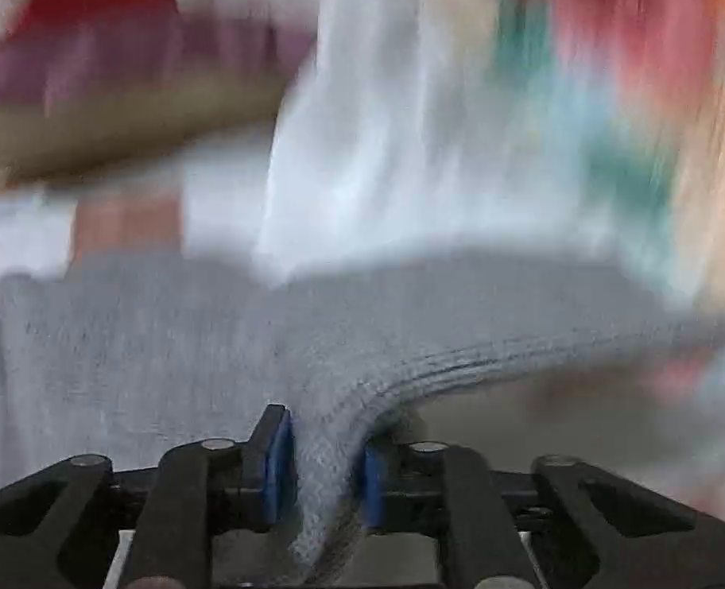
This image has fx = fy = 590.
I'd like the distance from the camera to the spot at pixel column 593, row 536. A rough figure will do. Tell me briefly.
About 7 cm from the camera.
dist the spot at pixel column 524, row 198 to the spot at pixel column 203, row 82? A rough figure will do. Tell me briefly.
Roughly 21 cm in a straight line.
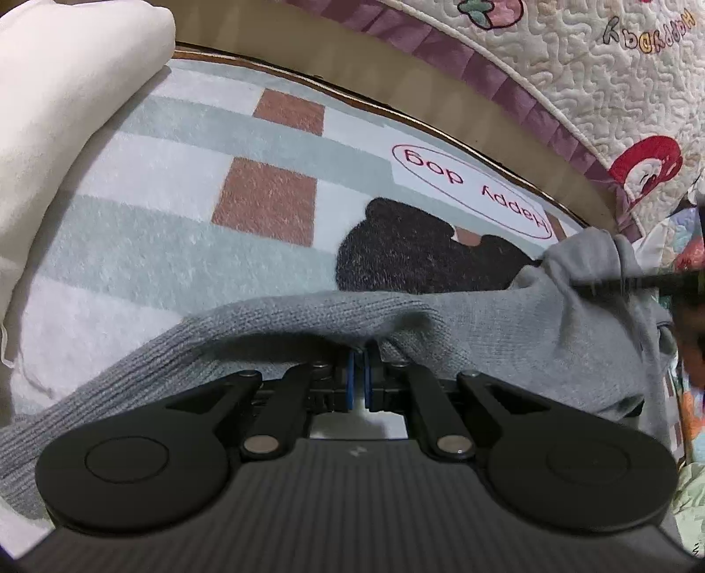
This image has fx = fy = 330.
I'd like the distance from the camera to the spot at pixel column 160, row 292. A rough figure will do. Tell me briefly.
About 15 cm from the camera.
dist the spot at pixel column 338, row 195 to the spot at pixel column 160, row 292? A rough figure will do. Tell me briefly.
Roughly 15 cm in a straight line.
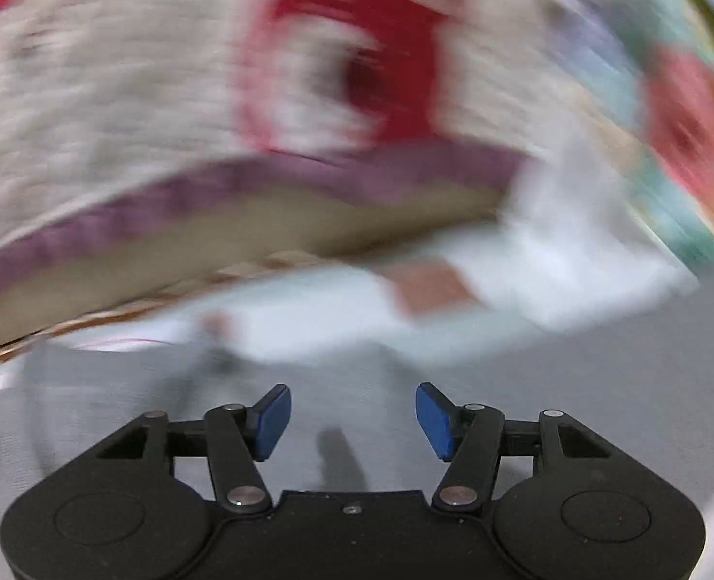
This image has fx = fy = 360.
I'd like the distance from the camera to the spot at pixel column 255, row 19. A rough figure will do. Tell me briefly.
About 20 cm from the camera.
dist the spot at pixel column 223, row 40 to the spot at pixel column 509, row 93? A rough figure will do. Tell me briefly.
Roughly 24 cm in a straight line.
